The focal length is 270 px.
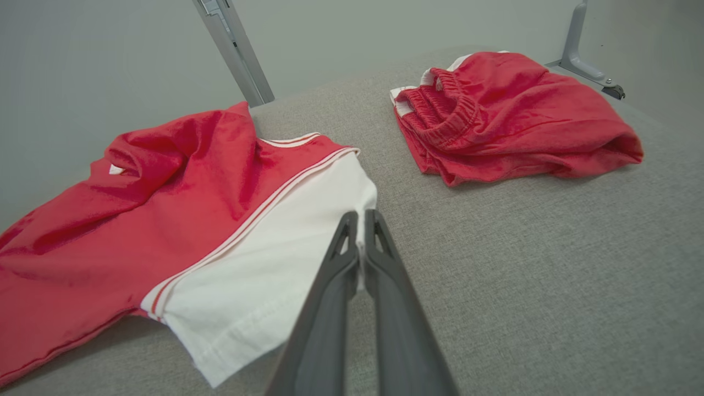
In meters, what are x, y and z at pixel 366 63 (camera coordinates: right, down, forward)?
(0.040, -0.348, 0.704)

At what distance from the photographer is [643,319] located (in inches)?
5.35

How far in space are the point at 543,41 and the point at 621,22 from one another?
79.6 cm

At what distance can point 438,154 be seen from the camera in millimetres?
213

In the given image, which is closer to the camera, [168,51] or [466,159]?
[466,159]

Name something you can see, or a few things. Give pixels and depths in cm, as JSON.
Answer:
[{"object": "garment", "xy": [164, 193], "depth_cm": 25.3}, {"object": "shorts", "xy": [505, 115], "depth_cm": 19.5}]

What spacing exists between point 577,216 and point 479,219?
0.06 meters

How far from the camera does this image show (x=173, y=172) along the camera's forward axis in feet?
0.87

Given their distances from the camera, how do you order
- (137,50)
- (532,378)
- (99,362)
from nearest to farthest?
(532,378)
(99,362)
(137,50)

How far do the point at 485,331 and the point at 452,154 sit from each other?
0.416ft

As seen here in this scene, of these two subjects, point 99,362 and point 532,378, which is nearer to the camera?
point 532,378

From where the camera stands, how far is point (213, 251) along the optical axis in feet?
0.61

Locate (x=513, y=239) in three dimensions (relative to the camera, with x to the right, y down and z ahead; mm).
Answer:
(107, 29, 176)

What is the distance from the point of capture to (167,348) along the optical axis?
6.62 inches

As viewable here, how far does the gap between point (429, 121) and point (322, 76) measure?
54.9 centimetres

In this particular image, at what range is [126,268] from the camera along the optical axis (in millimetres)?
195

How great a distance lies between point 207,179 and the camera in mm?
248

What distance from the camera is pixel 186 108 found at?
2.170 ft
